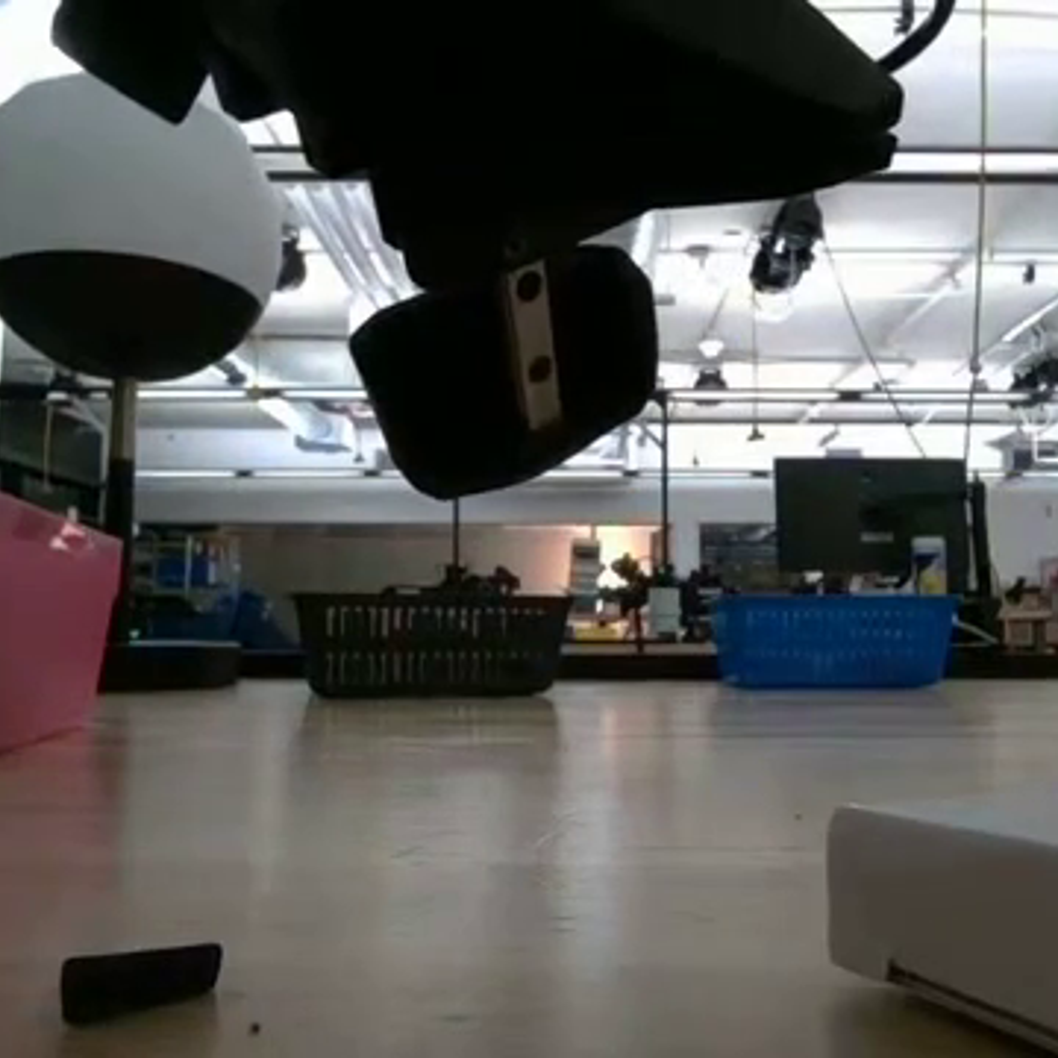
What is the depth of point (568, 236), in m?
0.214
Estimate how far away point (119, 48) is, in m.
0.239
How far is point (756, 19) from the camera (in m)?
0.113
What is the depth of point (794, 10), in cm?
11.0
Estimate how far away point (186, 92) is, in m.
0.254
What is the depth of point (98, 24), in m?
0.234
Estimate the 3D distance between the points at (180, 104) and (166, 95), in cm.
0.4
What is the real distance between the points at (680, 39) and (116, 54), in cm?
18.6
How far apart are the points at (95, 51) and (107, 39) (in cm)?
0.4
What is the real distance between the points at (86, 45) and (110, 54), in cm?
0.6
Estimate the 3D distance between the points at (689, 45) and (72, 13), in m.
0.187
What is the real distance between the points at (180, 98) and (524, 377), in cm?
12.9
